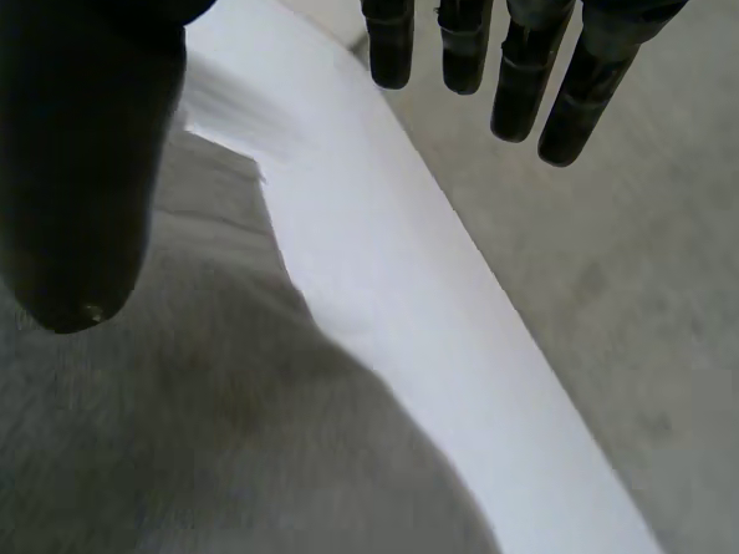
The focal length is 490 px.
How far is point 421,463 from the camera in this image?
0.318 metres

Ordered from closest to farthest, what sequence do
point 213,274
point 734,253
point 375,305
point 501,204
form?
point 213,274 < point 375,305 < point 734,253 < point 501,204

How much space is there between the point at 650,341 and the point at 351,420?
44.3cm

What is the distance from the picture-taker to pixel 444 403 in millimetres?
384

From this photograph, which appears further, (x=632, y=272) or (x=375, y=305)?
(x=632, y=272)

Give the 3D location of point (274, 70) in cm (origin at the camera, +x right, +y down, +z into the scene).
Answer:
(-10.6, -23.0, 53.9)

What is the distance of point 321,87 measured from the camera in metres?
0.629

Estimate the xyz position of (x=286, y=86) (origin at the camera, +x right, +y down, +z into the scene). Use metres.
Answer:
(-0.092, -0.211, 0.539)

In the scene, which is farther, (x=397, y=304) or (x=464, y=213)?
(x=464, y=213)

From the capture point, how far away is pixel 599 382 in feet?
1.985

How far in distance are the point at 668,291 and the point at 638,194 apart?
12.3 centimetres

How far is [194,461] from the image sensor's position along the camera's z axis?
0.206m

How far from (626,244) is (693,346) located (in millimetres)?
138

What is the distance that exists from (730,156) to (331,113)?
0.460 m

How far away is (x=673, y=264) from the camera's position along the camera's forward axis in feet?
1.865

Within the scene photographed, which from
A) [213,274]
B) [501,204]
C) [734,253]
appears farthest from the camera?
[501,204]

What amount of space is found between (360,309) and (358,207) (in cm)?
14.6

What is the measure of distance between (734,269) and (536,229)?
22.8 cm

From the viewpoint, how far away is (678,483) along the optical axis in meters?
0.545

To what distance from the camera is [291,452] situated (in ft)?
0.803

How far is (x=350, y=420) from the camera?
0.954 feet

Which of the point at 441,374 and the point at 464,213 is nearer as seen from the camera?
the point at 441,374

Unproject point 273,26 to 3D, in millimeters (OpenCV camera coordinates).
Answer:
(-127, -331, 638)
